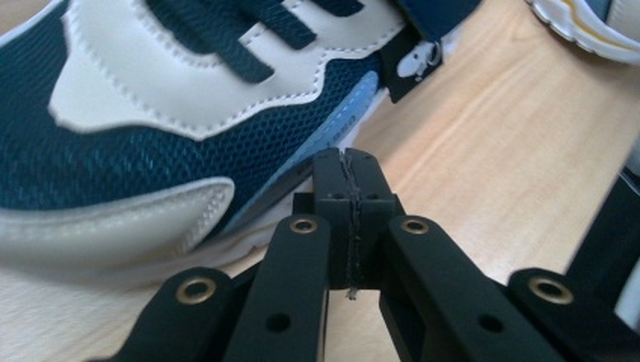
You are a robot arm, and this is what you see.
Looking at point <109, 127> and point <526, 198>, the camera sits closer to point <109, 127>.
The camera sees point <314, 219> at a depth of seventy-eight millimetres.
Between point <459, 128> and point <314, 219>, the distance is one hundred twenty-two millimetres.
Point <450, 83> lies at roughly one hundred seventy-eight millimetres from the camera.
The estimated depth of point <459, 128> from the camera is one hundred sixty-nine millimetres.
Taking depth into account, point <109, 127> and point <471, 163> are one hundred fifty-three millimetres apart.
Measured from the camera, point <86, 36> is ninety millimetres away.
